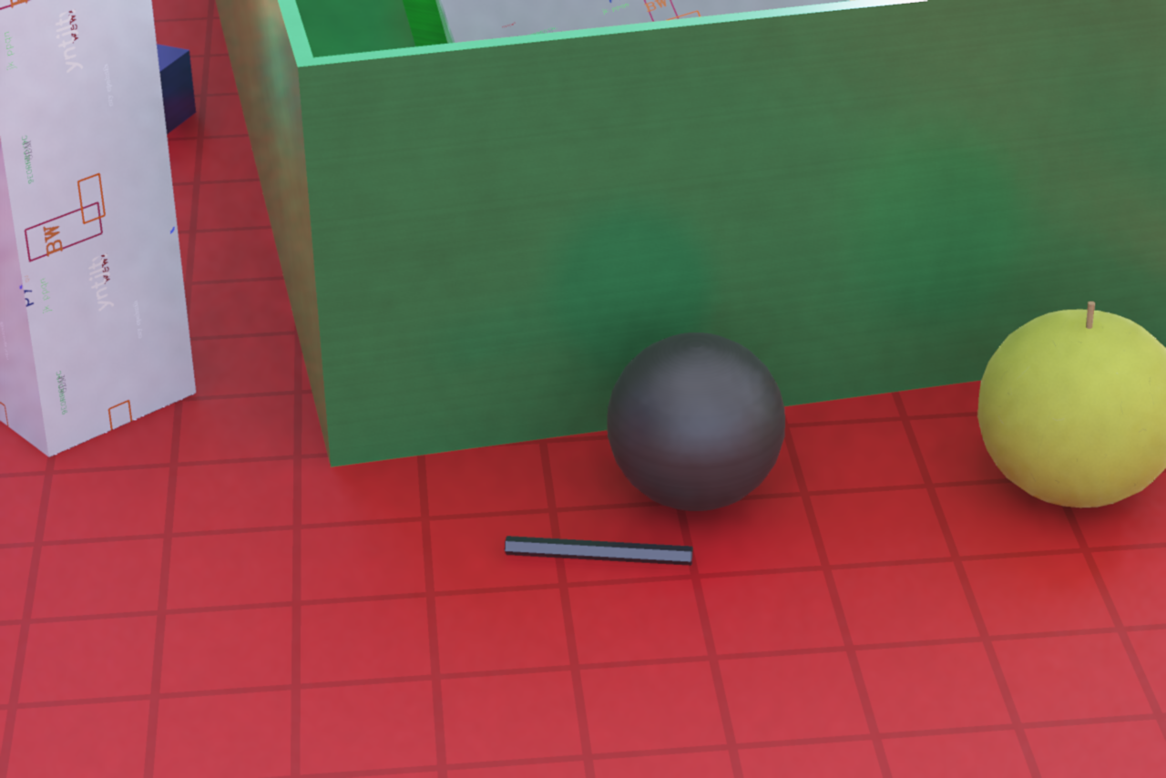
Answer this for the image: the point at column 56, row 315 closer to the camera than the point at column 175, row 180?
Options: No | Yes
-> Yes
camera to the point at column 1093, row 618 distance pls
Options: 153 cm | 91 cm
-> 91 cm
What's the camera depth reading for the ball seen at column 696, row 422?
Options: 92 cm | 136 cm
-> 92 cm
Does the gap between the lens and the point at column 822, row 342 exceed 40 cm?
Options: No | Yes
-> Yes
